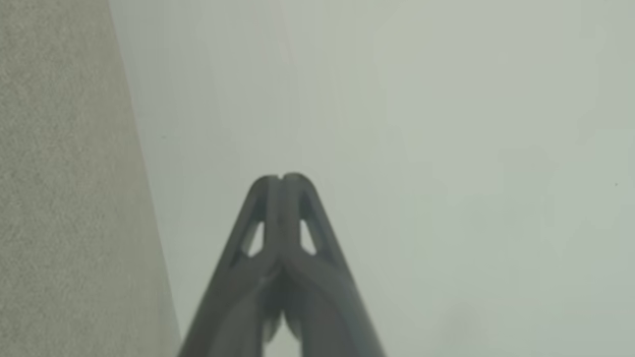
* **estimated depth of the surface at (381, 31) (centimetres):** 59.5
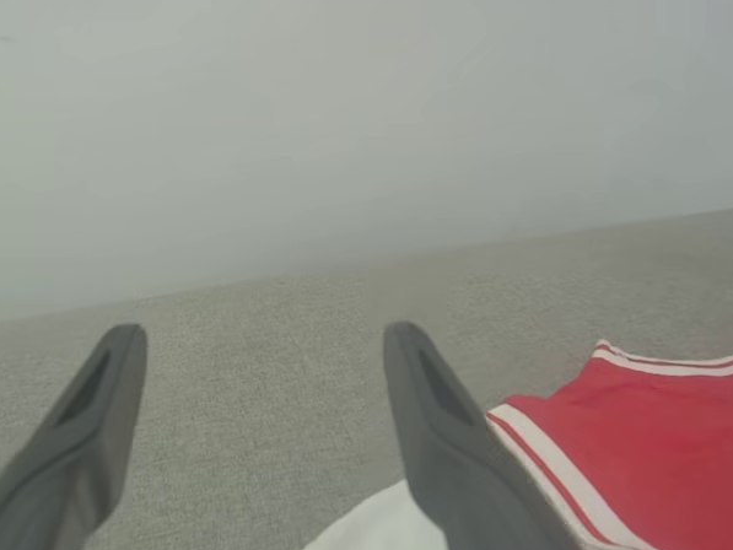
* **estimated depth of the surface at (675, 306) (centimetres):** 39.5
